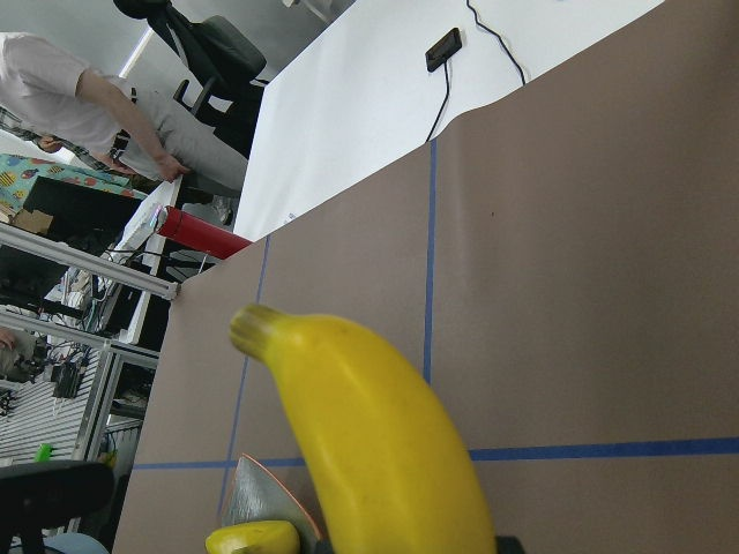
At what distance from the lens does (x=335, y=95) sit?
1213 mm

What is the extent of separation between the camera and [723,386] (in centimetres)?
36.1

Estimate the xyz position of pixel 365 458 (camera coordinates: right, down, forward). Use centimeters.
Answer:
(-0.1, 5.0, 14.5)

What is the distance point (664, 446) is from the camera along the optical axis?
0.376m

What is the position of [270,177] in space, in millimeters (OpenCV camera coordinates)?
(-247, -245, 1332)

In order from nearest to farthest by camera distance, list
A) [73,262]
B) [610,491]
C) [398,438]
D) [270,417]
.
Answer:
[398,438]
[610,491]
[270,417]
[73,262]

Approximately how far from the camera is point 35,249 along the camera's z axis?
3.446ft

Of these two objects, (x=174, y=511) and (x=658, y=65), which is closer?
(x=658, y=65)

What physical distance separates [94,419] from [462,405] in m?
1.410

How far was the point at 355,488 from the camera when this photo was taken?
0.143m

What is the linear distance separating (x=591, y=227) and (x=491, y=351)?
147mm

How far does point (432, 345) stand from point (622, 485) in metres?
0.235

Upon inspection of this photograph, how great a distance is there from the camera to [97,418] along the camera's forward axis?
5.163ft

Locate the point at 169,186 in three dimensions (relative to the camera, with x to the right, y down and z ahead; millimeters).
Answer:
(-779, -345, 2070)

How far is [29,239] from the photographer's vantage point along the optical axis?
1042 mm

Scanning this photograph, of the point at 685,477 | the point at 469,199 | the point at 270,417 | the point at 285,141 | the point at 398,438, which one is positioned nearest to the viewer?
the point at 398,438

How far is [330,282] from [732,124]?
0.508 m

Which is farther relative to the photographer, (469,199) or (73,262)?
(73,262)

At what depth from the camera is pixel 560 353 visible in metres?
0.460

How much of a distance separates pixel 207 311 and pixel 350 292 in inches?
18.24

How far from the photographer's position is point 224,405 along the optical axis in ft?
2.906

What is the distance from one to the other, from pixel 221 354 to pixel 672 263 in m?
0.759

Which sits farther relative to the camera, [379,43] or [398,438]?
[379,43]
